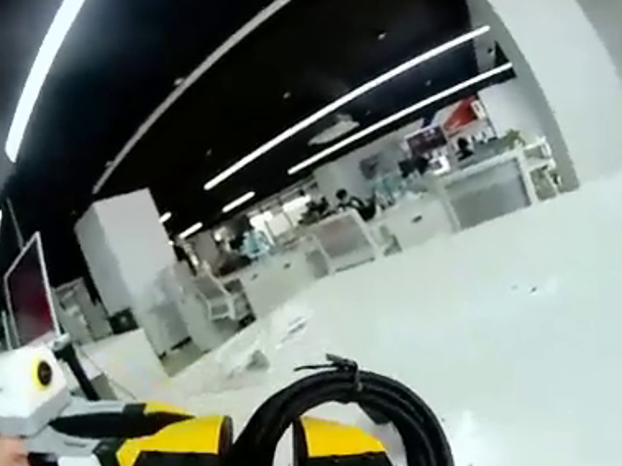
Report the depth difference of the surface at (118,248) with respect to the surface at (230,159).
-1.2 metres.
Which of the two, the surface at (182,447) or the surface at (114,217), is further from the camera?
The surface at (114,217).
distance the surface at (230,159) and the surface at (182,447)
5.6 metres.
